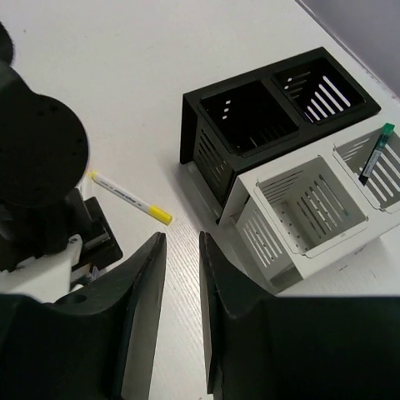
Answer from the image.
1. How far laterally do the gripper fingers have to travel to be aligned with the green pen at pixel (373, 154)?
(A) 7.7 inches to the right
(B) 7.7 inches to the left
(A)
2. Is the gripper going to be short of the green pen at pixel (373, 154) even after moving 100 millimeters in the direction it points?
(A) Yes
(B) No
(A)
